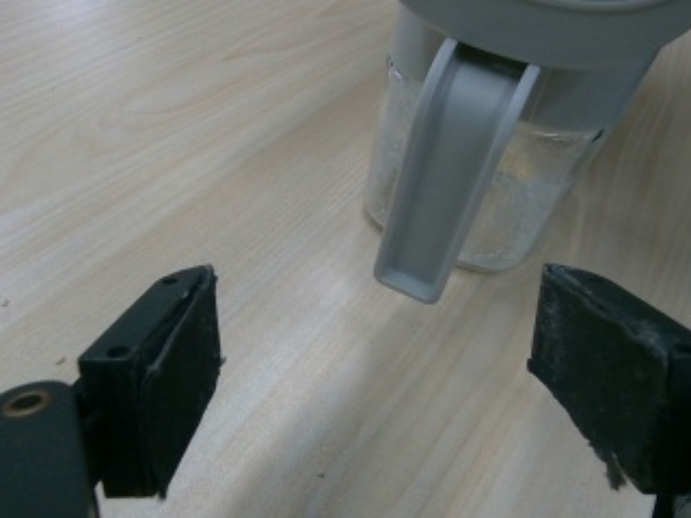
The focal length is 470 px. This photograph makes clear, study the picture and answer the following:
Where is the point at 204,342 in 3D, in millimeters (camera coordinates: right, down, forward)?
(-26, 15, 86)

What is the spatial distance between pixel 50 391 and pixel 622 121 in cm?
29.8

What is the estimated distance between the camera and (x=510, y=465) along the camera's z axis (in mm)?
136

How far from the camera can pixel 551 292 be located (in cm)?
9.2

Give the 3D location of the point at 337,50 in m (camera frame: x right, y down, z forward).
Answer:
(-0.005, -0.127, 0.283)

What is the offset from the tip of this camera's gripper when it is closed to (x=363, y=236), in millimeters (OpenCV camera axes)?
(-2, -16, 75)

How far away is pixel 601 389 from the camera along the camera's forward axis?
78 mm

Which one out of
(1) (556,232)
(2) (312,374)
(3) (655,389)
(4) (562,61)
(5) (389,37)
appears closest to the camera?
(3) (655,389)

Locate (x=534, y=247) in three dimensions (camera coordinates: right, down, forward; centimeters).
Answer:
(7.1, -0.5, 17.8)

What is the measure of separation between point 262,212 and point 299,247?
0.076 feet

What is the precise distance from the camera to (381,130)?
163 millimetres

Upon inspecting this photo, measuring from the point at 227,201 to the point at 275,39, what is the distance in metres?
0.144

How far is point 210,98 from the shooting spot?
0.774 ft

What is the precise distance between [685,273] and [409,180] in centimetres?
14.7

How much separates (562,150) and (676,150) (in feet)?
0.540

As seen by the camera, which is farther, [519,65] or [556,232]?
[556,232]

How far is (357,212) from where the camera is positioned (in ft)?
0.640

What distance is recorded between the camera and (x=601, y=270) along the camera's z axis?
0.189m

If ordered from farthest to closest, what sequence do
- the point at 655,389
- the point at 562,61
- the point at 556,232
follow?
1. the point at 556,232
2. the point at 562,61
3. the point at 655,389

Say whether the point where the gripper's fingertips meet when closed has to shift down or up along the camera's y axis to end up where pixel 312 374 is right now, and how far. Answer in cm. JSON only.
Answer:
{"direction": "down", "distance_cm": 3.0}

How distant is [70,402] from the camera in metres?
0.061

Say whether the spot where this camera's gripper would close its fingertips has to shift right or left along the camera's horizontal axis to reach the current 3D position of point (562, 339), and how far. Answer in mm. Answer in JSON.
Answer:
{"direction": "right", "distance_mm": 32}

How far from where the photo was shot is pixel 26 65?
0.777ft

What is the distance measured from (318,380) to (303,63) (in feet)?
0.641

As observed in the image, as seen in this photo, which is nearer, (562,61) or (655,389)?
(655,389)

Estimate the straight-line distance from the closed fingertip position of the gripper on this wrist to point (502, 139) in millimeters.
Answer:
43

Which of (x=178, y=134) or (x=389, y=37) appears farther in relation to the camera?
(x=389, y=37)
